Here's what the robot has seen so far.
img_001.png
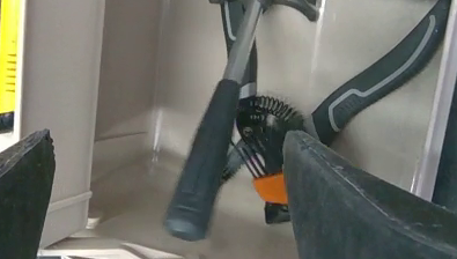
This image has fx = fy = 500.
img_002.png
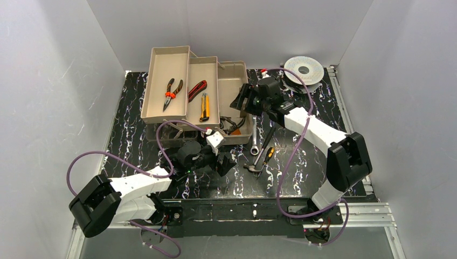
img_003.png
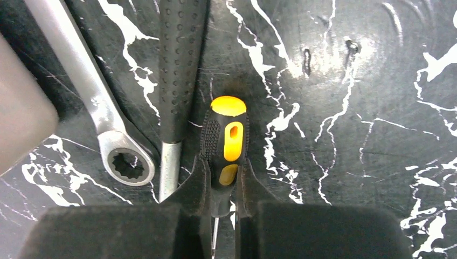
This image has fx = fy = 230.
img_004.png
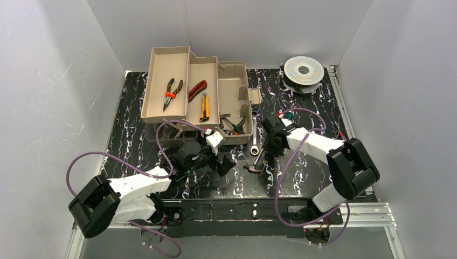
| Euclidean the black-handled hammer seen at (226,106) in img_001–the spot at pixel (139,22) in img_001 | 9.2 centimetres |
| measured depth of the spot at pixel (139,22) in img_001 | 32.9 centimetres |
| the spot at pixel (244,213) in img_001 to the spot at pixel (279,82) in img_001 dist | 8.6 centimetres |
